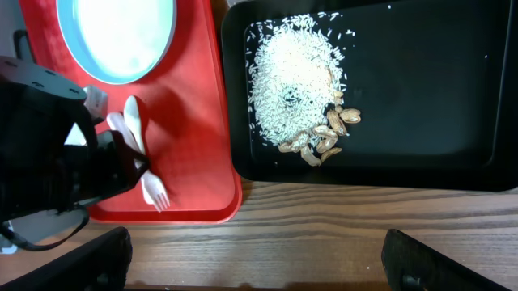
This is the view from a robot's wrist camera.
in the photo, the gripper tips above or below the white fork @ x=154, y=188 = below
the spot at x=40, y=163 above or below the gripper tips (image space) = above
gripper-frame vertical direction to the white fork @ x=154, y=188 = down
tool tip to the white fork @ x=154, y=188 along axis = 0.244 m
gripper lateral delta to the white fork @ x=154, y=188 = left 0.149 m
